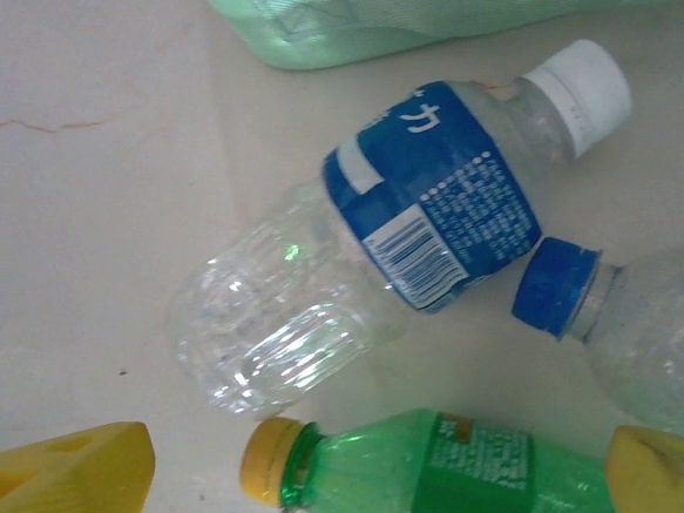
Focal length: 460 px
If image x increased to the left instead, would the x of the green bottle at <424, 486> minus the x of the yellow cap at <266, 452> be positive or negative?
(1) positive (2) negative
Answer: (2) negative
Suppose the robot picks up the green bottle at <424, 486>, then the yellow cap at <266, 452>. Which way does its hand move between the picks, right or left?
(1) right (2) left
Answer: (2) left
